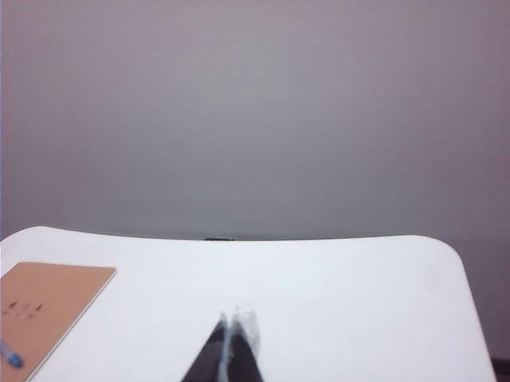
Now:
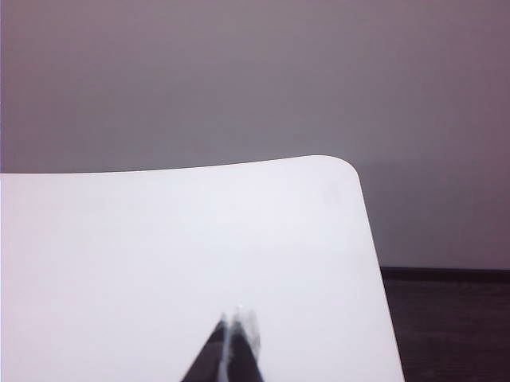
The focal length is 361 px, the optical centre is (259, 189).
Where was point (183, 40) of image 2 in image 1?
[281, 121]
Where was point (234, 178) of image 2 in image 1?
[330, 254]
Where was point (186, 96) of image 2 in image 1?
[279, 169]
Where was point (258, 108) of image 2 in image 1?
[348, 181]
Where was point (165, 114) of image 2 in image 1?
[258, 184]
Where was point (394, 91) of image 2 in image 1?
[495, 169]
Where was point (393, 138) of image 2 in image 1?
[495, 217]
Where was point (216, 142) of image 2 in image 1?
[304, 212]
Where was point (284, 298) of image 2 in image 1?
out of view
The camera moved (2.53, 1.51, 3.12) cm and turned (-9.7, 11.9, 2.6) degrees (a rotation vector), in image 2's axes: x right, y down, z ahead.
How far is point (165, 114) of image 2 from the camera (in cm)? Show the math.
In image 1: (258, 184)
Lens distortion: small
Without the rotation = (258, 184) rotated by (9.7, -11.9, -2.6) degrees = (179, 123)
Shift in x = 179 - 165 = 14 px
Pixels from centre = 179 - 259 = -80 px
Depth = (focal length · move right - pixels from centre · move ahead) / shift = (361 · 2.53 - (-80) · 3.12) / 14 = (913.33 - (-249.6)) / 14 = 1162.93 / 14 = 83.1 cm
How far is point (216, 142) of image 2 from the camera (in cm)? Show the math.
In image 1: (304, 212)
Lens distortion: small
Without the rotation = (304, 212) rotated by (9.7, -11.9, -2.6) degrees = (228, 150)
Shift in x = 228 - 216 = 12 px
Pixels from centre = 228 - 259 = -31 px
Depth = (focal length · move right - pixels from centre · move ahead) / shift = (361 · 2.53 - (-31) · 3.12) / 12 = (913.33 - (-96.72)) / 12 = 1010.05 / 12 = 84.2 cm
